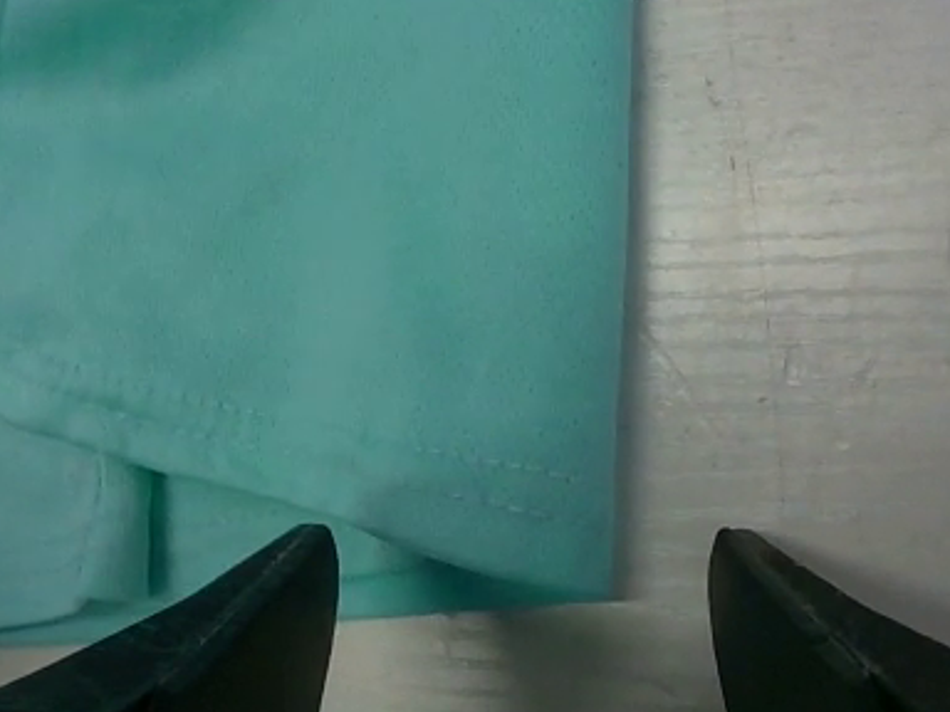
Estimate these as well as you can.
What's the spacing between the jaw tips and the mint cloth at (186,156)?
The mint cloth at (186,156) lies roughly 9.9 cm from the fingertips.
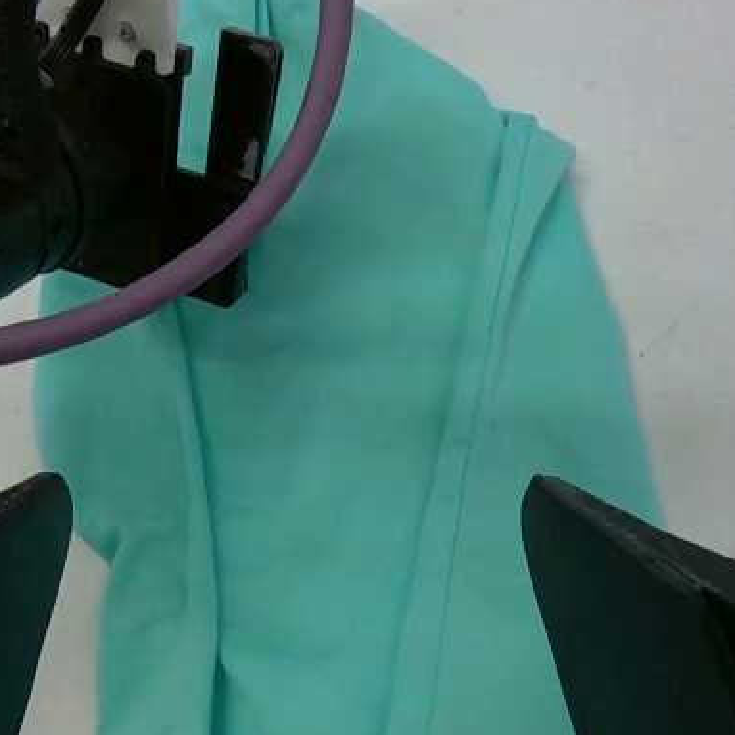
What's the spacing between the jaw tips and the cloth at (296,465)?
The cloth at (296,465) lies roughly 20.0 cm from the fingertips.
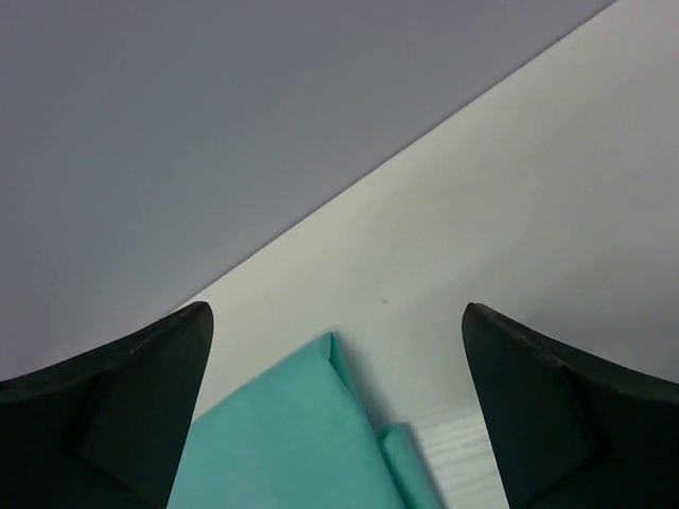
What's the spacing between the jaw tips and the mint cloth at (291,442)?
The mint cloth at (291,442) lies roughly 17.8 cm from the fingertips.
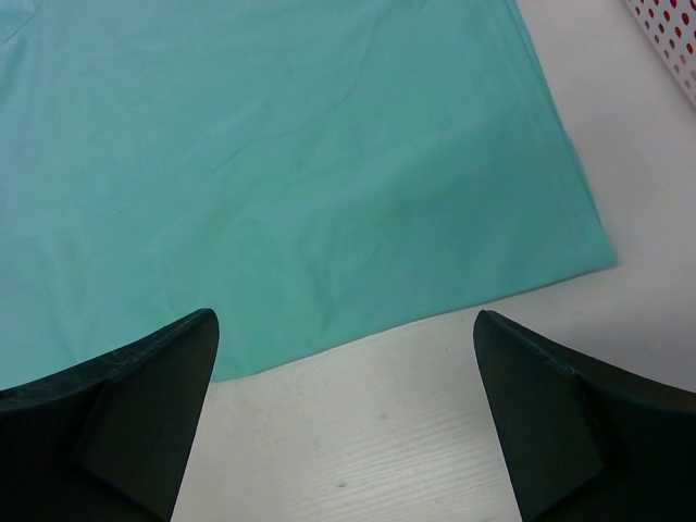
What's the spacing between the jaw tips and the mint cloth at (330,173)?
The mint cloth at (330,173) lies roughly 19.7 cm from the fingertips.
